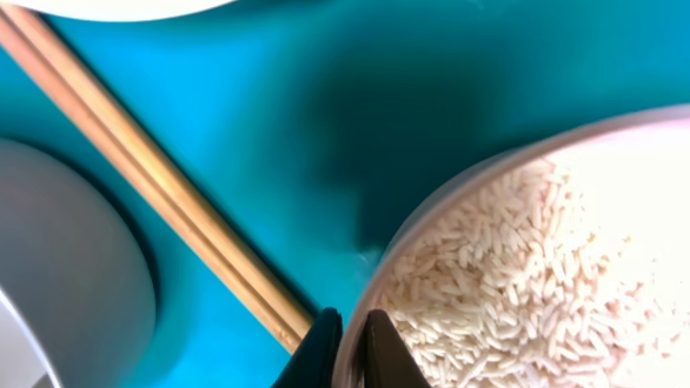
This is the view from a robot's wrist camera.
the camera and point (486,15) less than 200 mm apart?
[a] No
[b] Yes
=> [b] Yes
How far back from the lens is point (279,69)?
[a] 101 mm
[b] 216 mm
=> [a] 101 mm
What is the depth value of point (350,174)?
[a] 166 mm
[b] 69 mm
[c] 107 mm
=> [c] 107 mm
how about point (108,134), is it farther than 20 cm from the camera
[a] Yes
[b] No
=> [b] No
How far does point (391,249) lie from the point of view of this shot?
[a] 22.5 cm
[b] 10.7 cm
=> [b] 10.7 cm
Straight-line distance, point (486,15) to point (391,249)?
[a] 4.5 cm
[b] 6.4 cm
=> [b] 6.4 cm
